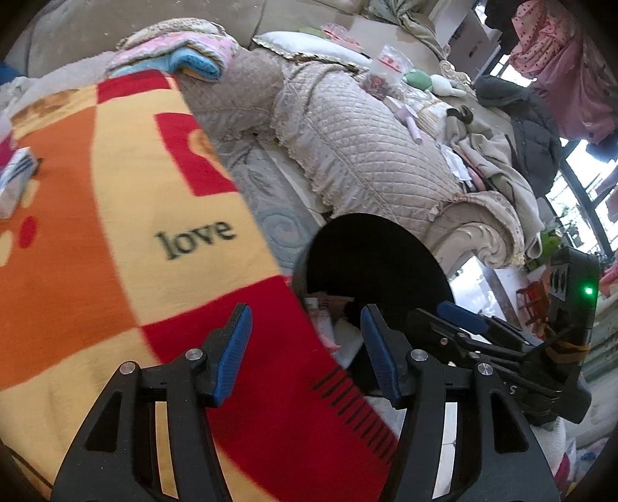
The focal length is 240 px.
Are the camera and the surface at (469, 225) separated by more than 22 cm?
Yes
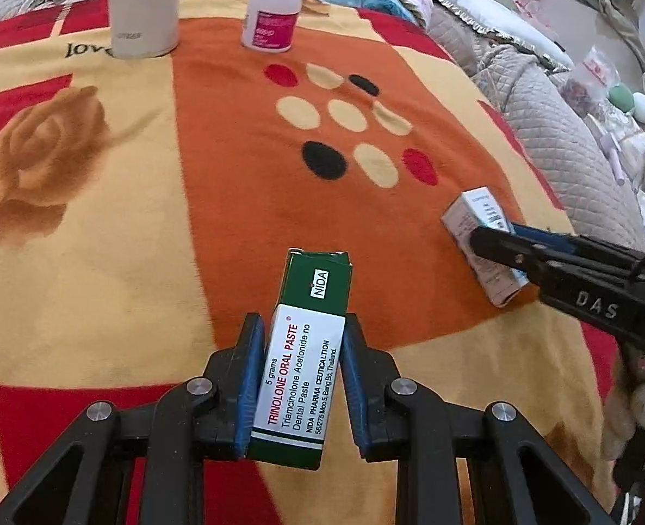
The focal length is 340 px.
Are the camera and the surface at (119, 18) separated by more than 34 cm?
No
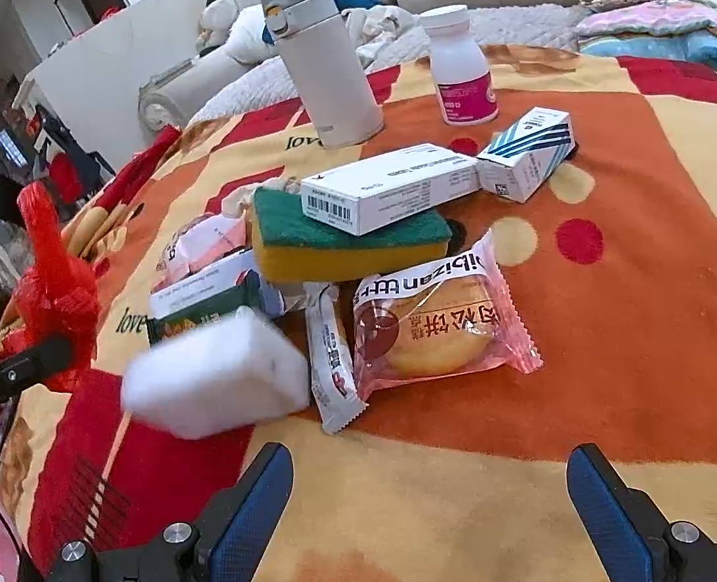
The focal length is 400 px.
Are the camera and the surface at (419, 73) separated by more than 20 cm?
Yes
